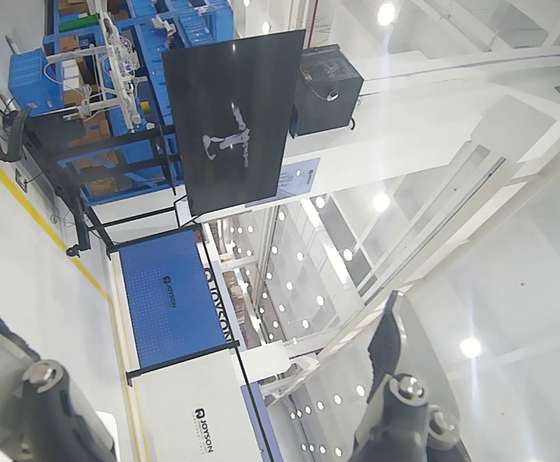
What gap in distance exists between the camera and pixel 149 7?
3.716 metres

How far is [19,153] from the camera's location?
159.8 centimetres

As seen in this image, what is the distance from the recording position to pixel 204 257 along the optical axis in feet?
12.159

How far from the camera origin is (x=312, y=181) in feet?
12.070

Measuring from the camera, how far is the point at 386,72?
3495 mm

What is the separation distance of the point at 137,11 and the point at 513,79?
3923mm

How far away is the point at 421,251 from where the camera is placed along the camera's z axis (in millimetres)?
5139

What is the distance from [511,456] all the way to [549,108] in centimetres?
424.3

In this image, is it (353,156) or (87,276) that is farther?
(353,156)

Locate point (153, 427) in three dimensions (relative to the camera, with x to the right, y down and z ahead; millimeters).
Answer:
(-1121, 1750, 2576)

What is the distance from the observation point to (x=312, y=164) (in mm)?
3474

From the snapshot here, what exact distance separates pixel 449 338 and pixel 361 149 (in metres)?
3.451

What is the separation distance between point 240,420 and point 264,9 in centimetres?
672.8

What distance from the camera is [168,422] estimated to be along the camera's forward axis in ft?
8.564

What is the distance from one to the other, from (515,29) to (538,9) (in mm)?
300

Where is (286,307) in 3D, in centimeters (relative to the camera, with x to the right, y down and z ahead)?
(17.2, 179.5, 768.4)

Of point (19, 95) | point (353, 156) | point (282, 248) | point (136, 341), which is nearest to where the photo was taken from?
point (19, 95)

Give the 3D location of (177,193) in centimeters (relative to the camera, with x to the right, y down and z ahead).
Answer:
(-101.5, -37.7, 322.2)

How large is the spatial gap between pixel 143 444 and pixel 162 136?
2620 mm

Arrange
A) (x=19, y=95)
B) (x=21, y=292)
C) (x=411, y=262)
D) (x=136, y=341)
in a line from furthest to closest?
(x=411, y=262)
(x=136, y=341)
(x=19, y=95)
(x=21, y=292)

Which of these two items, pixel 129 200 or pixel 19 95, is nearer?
pixel 19 95

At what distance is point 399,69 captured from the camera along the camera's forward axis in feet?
11.510

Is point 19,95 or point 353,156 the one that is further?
point 353,156
